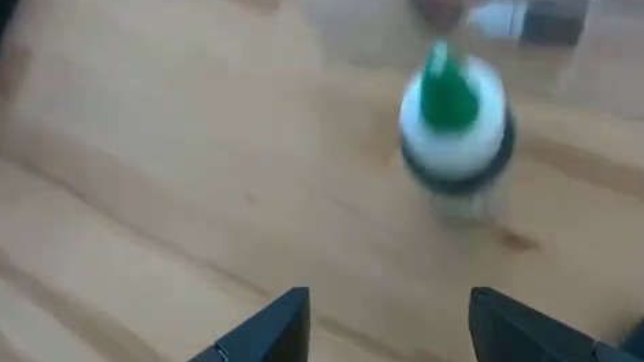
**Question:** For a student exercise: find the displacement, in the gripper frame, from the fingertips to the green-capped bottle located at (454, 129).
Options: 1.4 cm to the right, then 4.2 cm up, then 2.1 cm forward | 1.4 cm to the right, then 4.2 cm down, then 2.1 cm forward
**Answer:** 1.4 cm to the right, then 4.2 cm up, then 2.1 cm forward

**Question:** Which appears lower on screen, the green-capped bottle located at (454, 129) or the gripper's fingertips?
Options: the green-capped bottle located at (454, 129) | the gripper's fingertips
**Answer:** the gripper's fingertips

